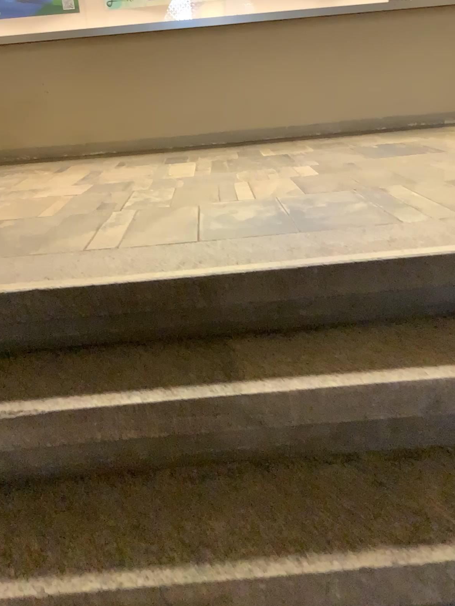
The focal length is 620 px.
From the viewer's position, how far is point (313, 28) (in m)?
4.15

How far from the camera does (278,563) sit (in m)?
0.98

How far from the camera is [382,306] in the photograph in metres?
1.44

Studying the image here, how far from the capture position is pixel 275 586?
956 mm

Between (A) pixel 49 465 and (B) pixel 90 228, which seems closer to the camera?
(A) pixel 49 465

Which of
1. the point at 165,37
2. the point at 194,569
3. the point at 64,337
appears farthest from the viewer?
the point at 165,37

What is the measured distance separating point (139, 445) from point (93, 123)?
3471mm

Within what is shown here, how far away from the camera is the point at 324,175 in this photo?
8.35ft

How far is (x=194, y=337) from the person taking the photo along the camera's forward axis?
4.75 ft

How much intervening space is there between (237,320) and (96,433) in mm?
431

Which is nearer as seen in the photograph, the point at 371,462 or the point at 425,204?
the point at 371,462

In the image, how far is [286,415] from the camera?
1.18 metres

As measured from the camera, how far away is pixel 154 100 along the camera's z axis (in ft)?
13.9

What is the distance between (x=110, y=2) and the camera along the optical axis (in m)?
4.00

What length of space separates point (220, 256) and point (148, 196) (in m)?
1.01

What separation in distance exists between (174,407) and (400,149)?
8.08 ft

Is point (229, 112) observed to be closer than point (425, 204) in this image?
No

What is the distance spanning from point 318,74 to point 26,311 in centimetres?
341

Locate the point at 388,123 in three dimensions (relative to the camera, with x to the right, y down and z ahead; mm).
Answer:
(1121, -1250, 4316)

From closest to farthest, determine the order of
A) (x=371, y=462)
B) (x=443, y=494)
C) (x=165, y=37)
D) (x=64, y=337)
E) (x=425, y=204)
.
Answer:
(x=443, y=494) → (x=371, y=462) → (x=64, y=337) → (x=425, y=204) → (x=165, y=37)

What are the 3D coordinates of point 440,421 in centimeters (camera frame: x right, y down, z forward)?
(42, 23, 121)

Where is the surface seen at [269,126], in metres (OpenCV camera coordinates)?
(0.29, -1.23, 4.32)

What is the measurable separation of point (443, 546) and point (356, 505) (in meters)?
0.16
